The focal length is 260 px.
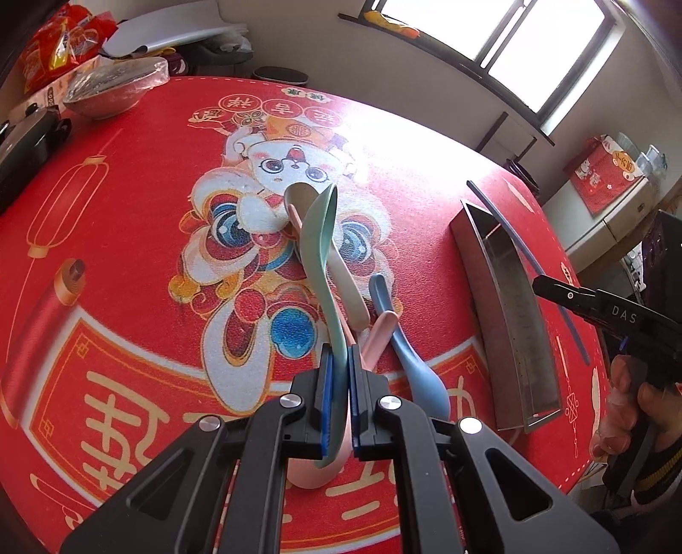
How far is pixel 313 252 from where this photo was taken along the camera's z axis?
121 mm

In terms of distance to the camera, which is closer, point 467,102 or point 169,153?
point 169,153

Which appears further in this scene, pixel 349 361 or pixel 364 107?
pixel 364 107

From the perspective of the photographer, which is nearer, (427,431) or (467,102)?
(427,431)

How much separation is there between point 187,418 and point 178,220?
0.542ft

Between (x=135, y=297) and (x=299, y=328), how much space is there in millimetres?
131

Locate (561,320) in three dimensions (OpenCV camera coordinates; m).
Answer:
(0.402, 0.067, 0.344)

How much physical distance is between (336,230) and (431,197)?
0.611ft

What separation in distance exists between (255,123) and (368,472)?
0.421 metres

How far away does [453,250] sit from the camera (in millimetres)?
305

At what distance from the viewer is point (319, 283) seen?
119 mm

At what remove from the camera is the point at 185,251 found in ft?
0.619

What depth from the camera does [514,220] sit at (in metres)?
0.446

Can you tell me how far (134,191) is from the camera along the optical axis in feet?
0.642

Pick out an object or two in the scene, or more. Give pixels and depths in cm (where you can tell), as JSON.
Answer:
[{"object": "mint green spoon", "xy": [322, 238], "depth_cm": 12.4}, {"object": "blue spoon", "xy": [409, 354], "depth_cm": 19.9}, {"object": "covered bowl", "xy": [114, 85]}, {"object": "tray", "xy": [512, 307], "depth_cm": 29.4}, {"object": "black case", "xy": [25, 141]}, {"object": "pink spoon", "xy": [380, 336], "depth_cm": 19.8}]

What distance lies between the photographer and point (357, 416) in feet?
0.244

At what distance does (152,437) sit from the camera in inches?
4.54

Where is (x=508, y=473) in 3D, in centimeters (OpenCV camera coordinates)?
(4.4, 5.0, 4.4)
